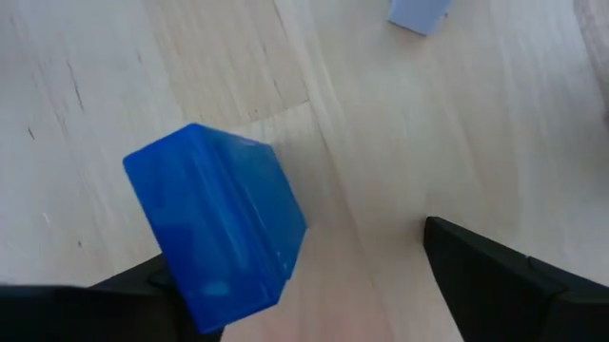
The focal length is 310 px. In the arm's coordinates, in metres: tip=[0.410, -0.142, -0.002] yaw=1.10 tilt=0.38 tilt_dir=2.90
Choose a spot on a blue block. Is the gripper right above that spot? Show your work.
Blue block: pixel (218, 226)
Going straight down, the gripper lands at: (335, 227)
Error right in the image: about -0.021 m
Error up in the image: about 0.008 m
Image right, in the arm's axes = (cos(yaw), sin(yaw)) = (cos(1.10), sin(1.10)) = (0.454, 0.891)
Image up, in the arm's axes = (-sin(yaw), cos(yaw)) = (-0.891, 0.454)
Move = error right * image right + error up * image up = -0.021 * (0.454, 0.891) + 0.008 * (-0.891, 0.454) = (-0.017, -0.015) m
Goal = tip + move = (0.410, -0.142) + (-0.017, -0.015) = (0.393, -0.157) m
Distance to move = sqrt((-0.017)^2 + (-0.015)^2) = 0.023 m
Lined up (within 0.02 m)? 0.023 >= 0.02, so no
